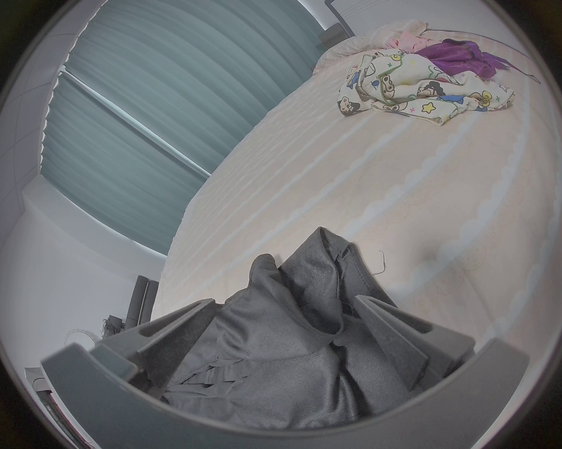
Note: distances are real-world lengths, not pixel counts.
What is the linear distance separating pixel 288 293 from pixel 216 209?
1.545ft

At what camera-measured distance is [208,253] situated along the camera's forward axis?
1.264 ft

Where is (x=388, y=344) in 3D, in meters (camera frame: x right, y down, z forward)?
(0.050, 0.056, 0.049)

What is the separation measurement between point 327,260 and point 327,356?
0.085m

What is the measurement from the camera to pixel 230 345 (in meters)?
0.153

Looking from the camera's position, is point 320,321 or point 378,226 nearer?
point 320,321

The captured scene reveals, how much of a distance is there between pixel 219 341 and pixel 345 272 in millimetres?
182

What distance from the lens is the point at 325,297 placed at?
0.397ft

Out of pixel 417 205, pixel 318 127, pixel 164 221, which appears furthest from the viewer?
pixel 164 221

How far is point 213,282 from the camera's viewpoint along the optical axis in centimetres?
29.3

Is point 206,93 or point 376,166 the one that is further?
point 206,93

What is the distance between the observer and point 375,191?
0.151m

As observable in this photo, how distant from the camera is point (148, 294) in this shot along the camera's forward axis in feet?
4.805

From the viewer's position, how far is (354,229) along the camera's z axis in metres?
0.150

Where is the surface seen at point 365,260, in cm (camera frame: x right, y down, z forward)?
(7.9, 3.3, 12.8)

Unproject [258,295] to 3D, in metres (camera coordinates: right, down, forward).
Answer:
(-0.027, 0.085, 0.172)

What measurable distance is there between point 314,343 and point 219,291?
217 millimetres

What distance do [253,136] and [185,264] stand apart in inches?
28.66

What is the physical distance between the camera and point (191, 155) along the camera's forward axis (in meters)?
1.280

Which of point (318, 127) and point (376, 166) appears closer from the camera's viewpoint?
point (376, 166)

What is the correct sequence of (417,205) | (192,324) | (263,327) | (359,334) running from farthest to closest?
(263,327)
(417,205)
(359,334)
(192,324)

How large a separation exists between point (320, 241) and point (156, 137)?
5.623 ft

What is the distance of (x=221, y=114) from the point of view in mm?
1117
